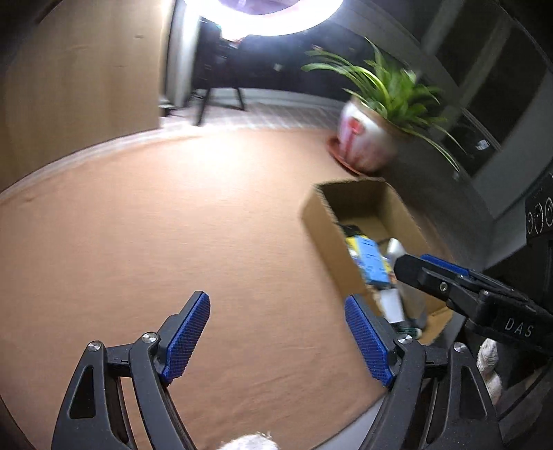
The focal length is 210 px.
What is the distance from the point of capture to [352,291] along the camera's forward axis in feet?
0.800

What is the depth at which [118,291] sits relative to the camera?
19.0 cm

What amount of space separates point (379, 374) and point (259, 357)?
171 millimetres

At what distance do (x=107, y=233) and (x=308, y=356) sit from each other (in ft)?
0.981

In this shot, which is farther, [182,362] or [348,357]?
[348,357]

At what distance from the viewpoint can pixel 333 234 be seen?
0.836ft

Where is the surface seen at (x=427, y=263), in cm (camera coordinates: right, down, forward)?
(9.2, 1.7, 10.6)

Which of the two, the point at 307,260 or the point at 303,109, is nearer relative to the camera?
the point at 307,260

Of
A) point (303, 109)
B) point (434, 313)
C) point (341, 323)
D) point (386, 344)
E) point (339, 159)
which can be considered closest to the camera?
point (386, 344)

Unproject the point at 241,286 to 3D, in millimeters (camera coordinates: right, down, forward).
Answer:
(-42, 59, 242)

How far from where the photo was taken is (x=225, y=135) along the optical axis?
15.21 inches

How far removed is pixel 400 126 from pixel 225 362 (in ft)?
1.605

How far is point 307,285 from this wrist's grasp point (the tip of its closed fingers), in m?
0.143

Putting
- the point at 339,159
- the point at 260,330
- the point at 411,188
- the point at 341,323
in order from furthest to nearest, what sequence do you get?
1. the point at 411,188
2. the point at 339,159
3. the point at 341,323
4. the point at 260,330

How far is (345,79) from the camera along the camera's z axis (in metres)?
0.596

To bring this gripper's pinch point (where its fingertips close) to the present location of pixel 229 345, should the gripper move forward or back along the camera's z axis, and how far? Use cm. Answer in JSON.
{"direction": "forward", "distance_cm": 7.2}

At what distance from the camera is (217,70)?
1.056 feet

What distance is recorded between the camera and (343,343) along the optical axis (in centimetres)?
23.4

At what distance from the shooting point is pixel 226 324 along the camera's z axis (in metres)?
0.213

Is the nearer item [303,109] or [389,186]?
[389,186]

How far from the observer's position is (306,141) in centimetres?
45.3

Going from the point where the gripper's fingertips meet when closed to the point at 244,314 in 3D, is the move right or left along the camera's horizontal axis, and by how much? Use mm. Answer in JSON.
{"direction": "left", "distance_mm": 37}

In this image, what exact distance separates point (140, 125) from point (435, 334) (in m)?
0.619

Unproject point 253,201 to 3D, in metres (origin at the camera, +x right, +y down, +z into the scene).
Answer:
(-0.035, -0.050, 0.314)

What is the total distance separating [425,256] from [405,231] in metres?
0.184

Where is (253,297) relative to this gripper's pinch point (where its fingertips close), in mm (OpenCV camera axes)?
(-28, 37, 108)

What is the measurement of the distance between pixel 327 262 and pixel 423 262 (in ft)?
0.578
